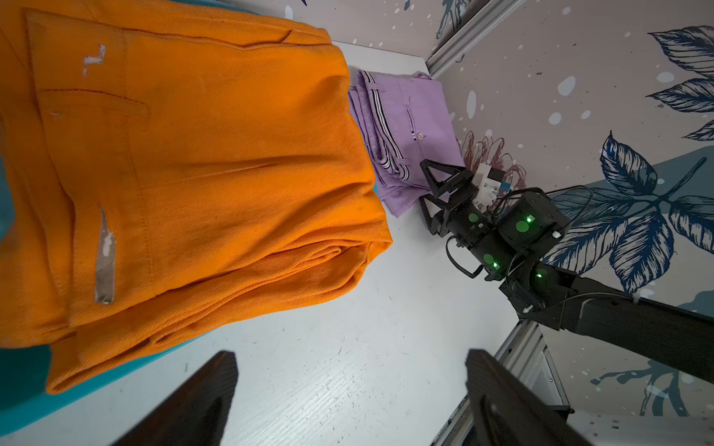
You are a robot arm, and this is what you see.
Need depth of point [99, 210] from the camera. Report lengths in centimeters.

17.1 cm

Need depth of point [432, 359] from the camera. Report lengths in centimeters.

45.8 cm

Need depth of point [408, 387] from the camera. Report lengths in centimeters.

41.4 cm

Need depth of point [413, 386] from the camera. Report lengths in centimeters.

42.1 cm

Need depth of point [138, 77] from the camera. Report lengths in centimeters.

18.2 cm

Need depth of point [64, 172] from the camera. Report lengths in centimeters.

16.3 cm

